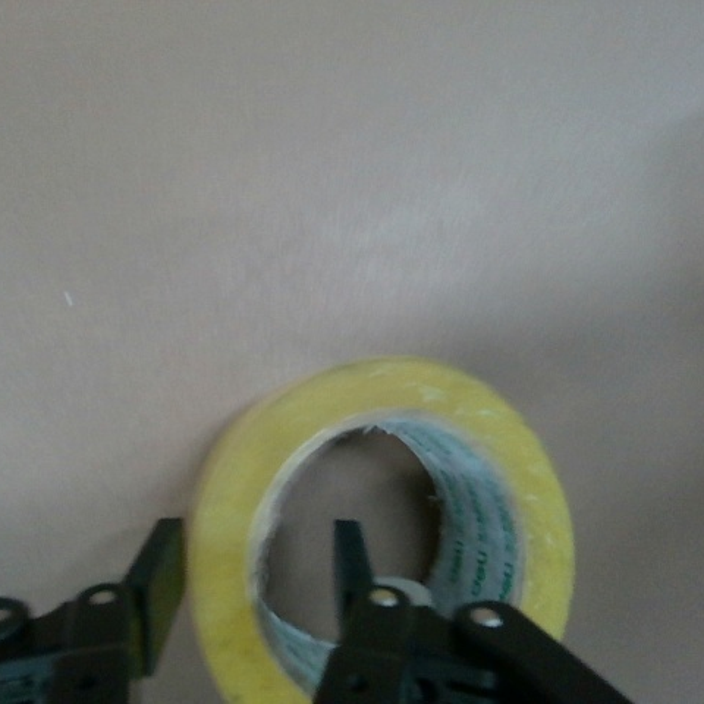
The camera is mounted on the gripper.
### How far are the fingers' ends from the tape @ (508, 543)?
About 7.3 cm.

